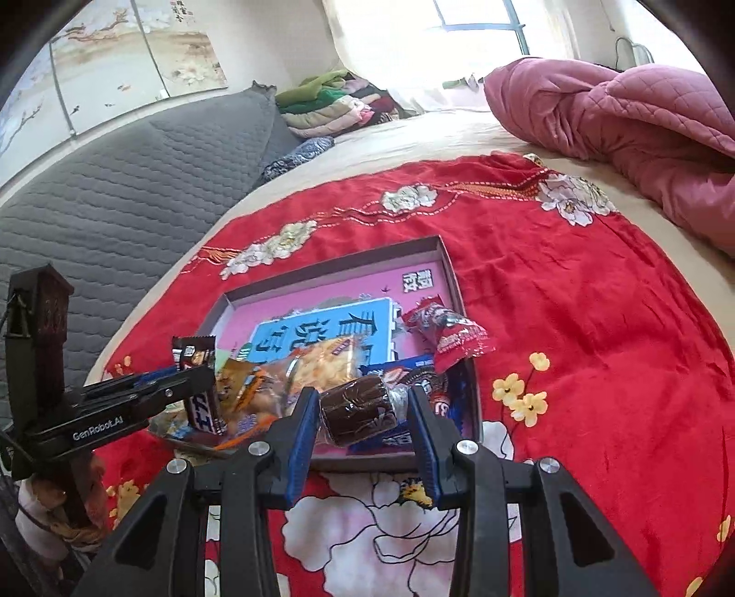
The distance between the lens and the point at [524, 248] is 10.4 in.
The 3D distance between the point at [561, 456] and the point at [524, 248] comes to 8.6 in.
Looking through the camera, the point at [367, 307] is about 11.1 in away.
The Euclidean distance from the point at [567, 255] to the point at [198, 406] measures 14.7 in.
The range from the camera to the point at [387, 364] is 7.6 in.
Of the point at [561, 456] and the point at [567, 255], the camera is farther from the point at [567, 255].
From the lens, the point at [198, 406] is about 7.1 in away.
